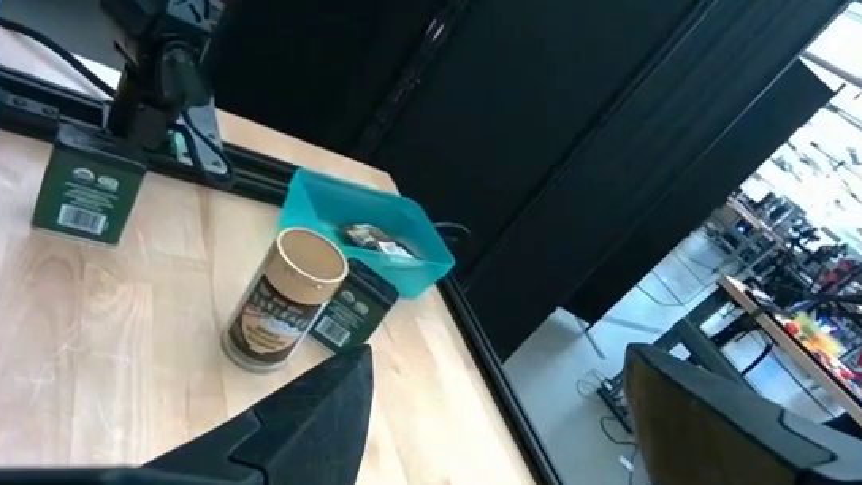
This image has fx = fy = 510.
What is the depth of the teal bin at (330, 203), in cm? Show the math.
True size ≈ 19.8 cm
Opposite edges: (291, 182), (447, 271)
Apparent size = √((447 - 291)² + (271 - 182)²) = 180 px
Depth = focal length × true size / apparent size = 510 × 19.8 / 180 = 56.1 cm
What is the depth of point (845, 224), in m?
3.50
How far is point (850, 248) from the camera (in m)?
3.42
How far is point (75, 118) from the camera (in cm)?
48.8
